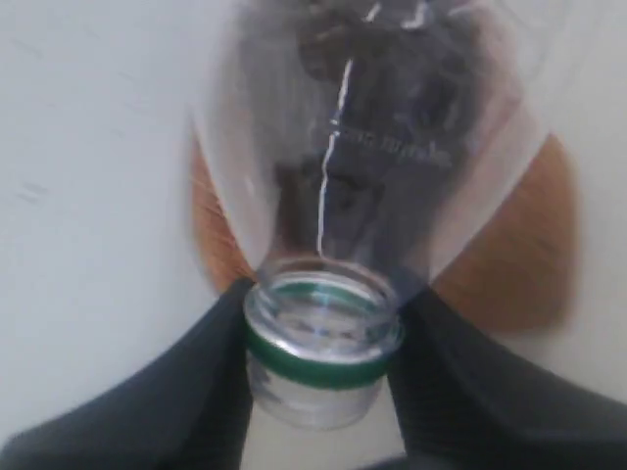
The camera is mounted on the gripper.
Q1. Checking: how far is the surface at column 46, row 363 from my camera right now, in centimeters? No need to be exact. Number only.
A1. 42

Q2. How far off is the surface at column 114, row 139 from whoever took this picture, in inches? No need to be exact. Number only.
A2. 15

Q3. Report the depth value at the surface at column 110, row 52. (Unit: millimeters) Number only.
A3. 350

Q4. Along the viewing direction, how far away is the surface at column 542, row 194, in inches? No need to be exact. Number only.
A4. 15

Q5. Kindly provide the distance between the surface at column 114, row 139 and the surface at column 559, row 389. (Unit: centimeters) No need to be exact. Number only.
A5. 37

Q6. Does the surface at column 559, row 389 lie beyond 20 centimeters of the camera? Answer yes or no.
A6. No.

